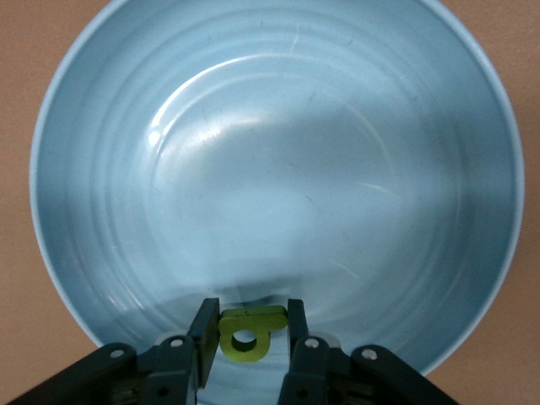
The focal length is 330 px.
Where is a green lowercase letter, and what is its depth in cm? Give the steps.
Pixel: (245, 328)
Endpoints: (252, 306), (255, 362)
Apparent size = sqrt((255 - 252)^2 + (362 - 306)^2) = 56 px
True size ≈ 2.7 cm
Distance from the camera = focal length * true size / apparent size = 330 * 2.7 / 56 = 15.9 cm
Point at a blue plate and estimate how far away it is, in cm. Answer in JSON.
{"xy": [278, 151], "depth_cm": 14.7}
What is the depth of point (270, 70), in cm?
13.9
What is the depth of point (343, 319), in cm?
16.3
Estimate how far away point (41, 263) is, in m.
0.17
